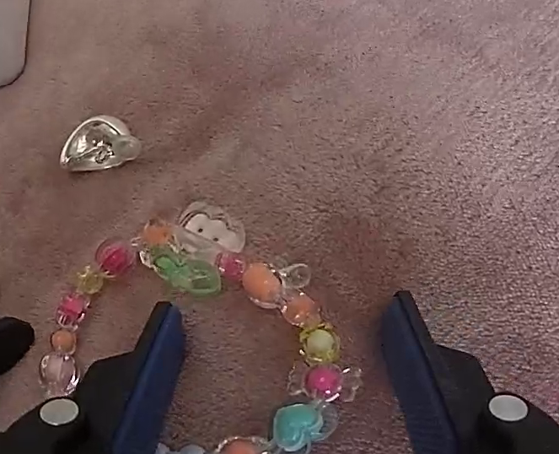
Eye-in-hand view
Prompt: Looking at this photo, what's the depth of the point at (x=70, y=191) (cm)?
Response: 15.8cm

Prompt: Judging by depth only, is the point at (x=333, y=245) nearer to the viewer than the point at (x=272, y=29)?
Response: Yep

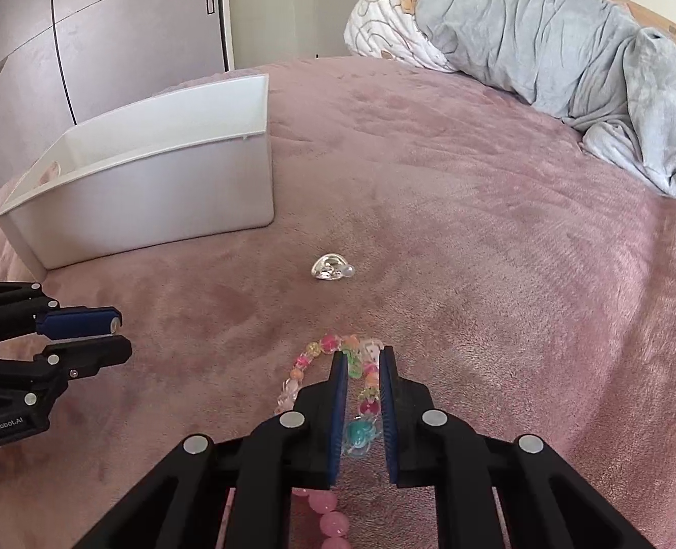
Prompt: Looking at this photo, what's the depth of the point at (x=296, y=222) (cm)?
Response: 26.2cm

Prompt: Judging by depth only, is the point at (x=103, y=279) nearer to the viewer than the point at (x=555, y=325)?
Response: Nope

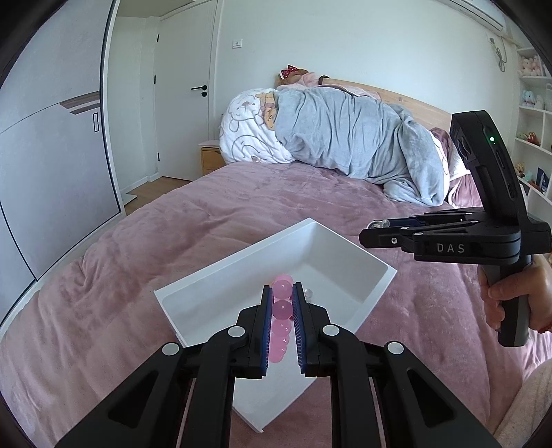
Prompt: Looking at this photo, what's the depth of the point at (x=123, y=95) (cm)?
Response: 131.8cm

Prompt: Judging by depth only, is the point at (x=444, y=138) nearer to the viewer than the point at (x=306, y=213)?
Response: Nope

